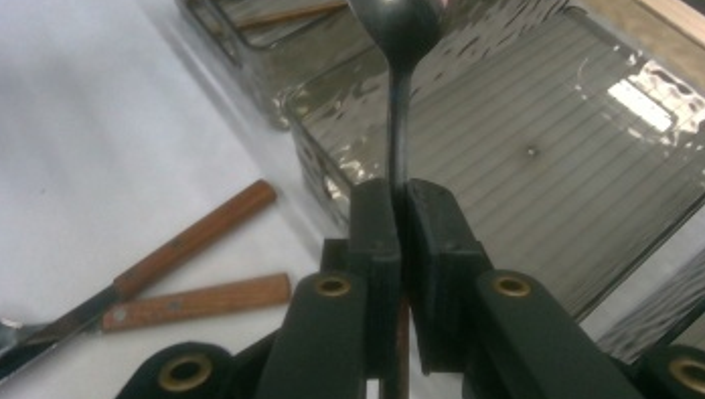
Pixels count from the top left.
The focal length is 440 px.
Prompt: depth of the surface at [130, 33]
[cm]
Response: about 33.0 centimeters

Prompt: How far into the scene is the surface at [691, 254], counting from the camera (cm)?
Response: about 25.2 centimeters

Prompt: What is the distance between the camera and the surface at [256, 215] (cm)?
Response: about 26.6 centimeters

Prompt: How far into the scene is the surface at [495, 221], counting from the camera (cm)?
Response: about 26.2 centimeters

Prompt: Give the 3D distance separating the surface at [256, 215] and the surface at [221, 231]. [cm]
Response: about 2.3 centimeters

Prompt: How much distance separates the camera from the surface at [29, 150] (cm)?
Response: about 28.7 centimeters

Prompt: Calculate the distance from the surface at [691, 254] to the surface at [130, 33]. [cm]
Response: about 40.5 centimeters

Prompt: Quick one: depth of the surface at [221, 231] (cm)?
Response: about 25.3 centimeters

